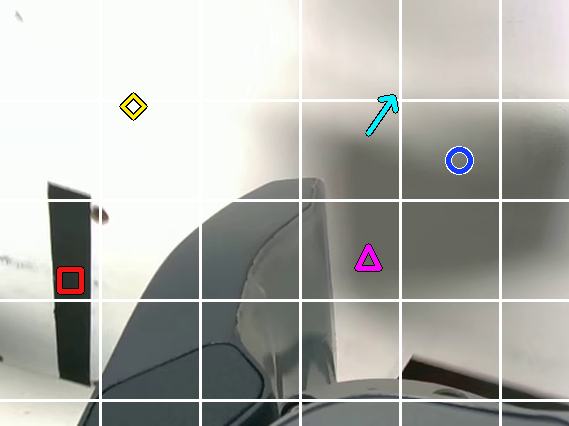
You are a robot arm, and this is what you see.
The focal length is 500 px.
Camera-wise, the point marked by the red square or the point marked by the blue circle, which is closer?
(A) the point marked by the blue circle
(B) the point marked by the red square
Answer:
A
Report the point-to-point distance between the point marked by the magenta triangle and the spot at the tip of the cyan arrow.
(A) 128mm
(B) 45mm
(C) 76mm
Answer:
C
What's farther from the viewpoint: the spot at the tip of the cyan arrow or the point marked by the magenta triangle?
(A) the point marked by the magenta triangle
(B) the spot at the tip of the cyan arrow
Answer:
A
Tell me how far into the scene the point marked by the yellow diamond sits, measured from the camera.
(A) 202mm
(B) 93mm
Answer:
A
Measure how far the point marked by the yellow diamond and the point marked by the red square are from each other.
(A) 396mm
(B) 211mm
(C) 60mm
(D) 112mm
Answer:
D
